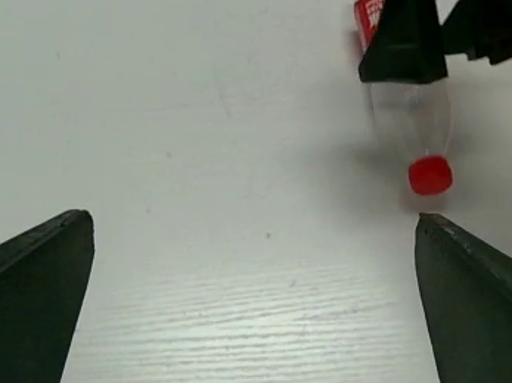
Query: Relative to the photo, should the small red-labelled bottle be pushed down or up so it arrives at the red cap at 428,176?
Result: down
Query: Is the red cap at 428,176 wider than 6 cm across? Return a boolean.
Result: False
